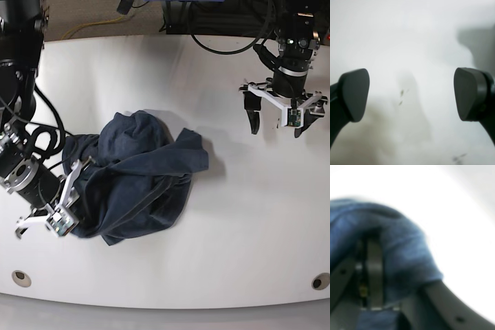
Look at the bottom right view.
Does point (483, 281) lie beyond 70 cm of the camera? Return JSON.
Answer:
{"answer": false}
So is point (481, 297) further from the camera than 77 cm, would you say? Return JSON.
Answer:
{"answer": false}
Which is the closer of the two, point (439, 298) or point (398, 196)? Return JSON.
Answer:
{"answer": "point (439, 298)"}
